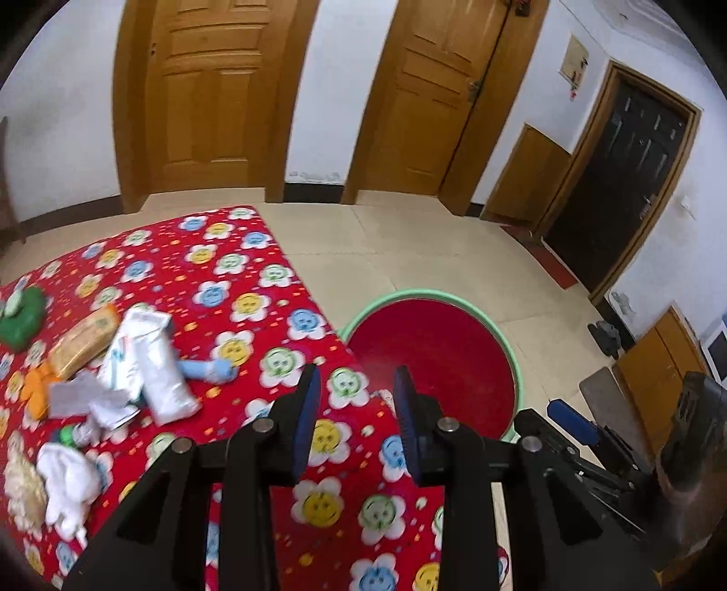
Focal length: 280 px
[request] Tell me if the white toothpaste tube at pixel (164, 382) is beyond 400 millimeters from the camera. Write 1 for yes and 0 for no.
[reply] 0
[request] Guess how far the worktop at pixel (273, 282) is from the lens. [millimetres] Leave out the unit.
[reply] 288
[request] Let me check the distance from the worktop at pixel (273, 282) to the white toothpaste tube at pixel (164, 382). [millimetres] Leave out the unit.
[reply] 159
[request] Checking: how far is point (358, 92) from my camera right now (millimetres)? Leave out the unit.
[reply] 1120
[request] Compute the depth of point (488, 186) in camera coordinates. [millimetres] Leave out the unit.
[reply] 1827
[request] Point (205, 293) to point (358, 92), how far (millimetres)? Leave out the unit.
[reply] 1360
